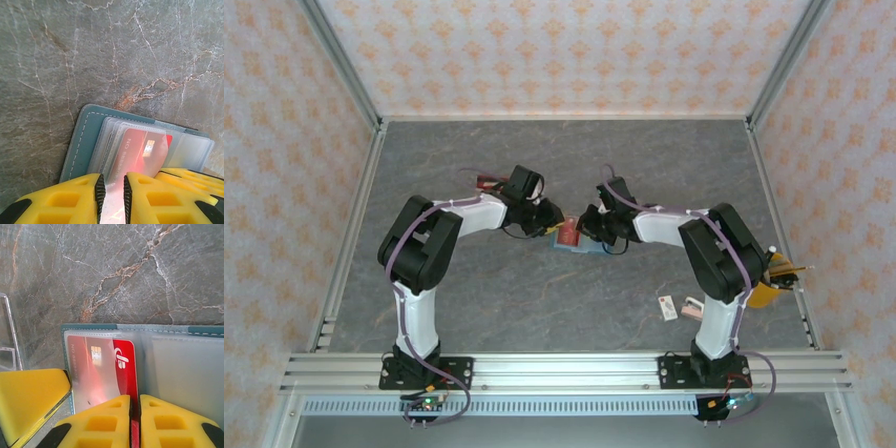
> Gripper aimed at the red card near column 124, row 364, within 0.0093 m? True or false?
false
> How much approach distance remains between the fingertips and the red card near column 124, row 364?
0.005 m
